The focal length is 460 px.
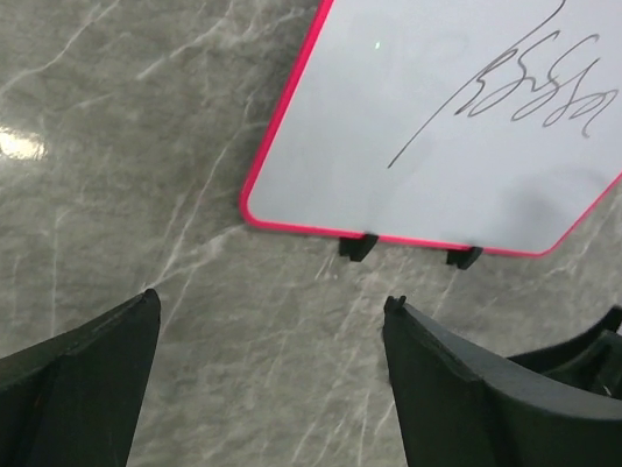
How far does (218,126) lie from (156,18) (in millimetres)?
84

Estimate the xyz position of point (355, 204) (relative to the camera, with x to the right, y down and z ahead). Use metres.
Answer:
(0.035, -0.023, 0.362)

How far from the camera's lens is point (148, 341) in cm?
13.5

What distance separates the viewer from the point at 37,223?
0.926ft

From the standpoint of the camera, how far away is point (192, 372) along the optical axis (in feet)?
1.134

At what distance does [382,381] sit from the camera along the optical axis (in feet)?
1.502

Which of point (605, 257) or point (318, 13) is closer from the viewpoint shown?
point (318, 13)

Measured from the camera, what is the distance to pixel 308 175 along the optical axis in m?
0.325

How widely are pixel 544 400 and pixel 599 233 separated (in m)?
0.721

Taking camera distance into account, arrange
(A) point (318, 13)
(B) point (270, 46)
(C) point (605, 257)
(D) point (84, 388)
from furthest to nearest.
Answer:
1. (C) point (605, 257)
2. (B) point (270, 46)
3. (A) point (318, 13)
4. (D) point (84, 388)

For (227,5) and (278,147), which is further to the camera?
(227,5)

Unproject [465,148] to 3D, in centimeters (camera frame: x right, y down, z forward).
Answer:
(12.3, -6.8, 37.2)

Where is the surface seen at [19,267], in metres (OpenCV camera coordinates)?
(-0.185, 0.021, 0.277)

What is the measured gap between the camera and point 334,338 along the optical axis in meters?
0.421

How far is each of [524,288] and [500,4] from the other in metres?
0.389

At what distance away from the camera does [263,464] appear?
1.266 ft

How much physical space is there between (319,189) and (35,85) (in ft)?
0.647

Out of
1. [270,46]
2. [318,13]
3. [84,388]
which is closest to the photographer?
[84,388]

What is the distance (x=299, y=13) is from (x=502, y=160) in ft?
0.694

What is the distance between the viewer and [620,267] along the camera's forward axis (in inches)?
28.63

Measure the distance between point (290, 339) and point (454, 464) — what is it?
31.2cm

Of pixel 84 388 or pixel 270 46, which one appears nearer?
pixel 84 388

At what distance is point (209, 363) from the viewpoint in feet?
1.158
